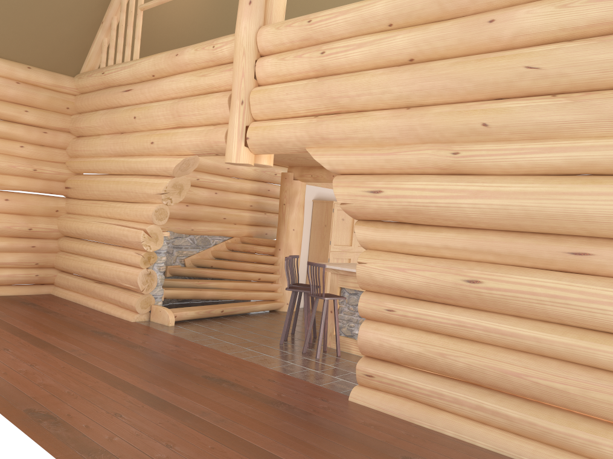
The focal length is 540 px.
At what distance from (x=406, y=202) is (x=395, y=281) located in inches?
32.3

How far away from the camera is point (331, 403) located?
5611mm

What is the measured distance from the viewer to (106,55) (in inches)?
412

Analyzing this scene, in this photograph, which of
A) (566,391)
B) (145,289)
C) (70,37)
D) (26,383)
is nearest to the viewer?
(566,391)

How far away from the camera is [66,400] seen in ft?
16.4

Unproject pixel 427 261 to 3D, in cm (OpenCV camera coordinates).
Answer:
(122, 32, 537)

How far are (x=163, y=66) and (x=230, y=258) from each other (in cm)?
433

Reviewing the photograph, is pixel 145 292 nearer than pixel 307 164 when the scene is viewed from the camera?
Yes

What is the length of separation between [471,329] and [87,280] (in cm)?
765

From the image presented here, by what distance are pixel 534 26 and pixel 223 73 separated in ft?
14.3

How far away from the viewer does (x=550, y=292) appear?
4518 mm

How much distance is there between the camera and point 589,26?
15.0ft

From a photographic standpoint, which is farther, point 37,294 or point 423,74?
point 37,294

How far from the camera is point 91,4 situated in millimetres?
9974

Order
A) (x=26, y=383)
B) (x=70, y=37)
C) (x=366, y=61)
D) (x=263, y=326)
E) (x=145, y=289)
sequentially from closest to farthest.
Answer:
1. (x=26, y=383)
2. (x=366, y=61)
3. (x=145, y=289)
4. (x=263, y=326)
5. (x=70, y=37)

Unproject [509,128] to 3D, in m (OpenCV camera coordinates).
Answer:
(1.84, -0.92, 4.87)

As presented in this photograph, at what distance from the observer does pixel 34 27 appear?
973 cm

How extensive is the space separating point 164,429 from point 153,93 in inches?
238

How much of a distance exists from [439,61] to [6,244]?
8630mm

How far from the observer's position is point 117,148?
372 inches

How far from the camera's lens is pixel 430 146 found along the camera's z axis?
5449 millimetres

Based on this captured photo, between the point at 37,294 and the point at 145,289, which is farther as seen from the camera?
the point at 37,294

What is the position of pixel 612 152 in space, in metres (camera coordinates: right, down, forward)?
(2.47, -0.62, 4.32)
